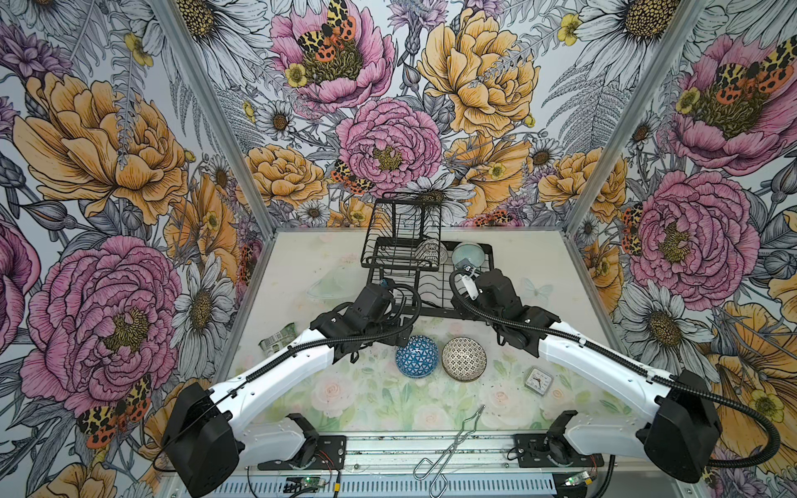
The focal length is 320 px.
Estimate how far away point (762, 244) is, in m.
0.603
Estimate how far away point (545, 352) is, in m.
0.550
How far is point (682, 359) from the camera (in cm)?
77.6
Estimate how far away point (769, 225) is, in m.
0.590
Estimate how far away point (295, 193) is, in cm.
115.0
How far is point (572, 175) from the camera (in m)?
1.098
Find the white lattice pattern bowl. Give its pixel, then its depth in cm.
(437, 253), 83.5 cm
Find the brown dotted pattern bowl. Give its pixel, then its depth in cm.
(464, 359), 87.6 cm
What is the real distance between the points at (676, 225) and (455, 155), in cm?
62.6
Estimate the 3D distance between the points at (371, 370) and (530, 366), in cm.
44.8
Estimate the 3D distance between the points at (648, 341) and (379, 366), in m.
0.759
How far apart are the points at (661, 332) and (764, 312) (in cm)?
25.8
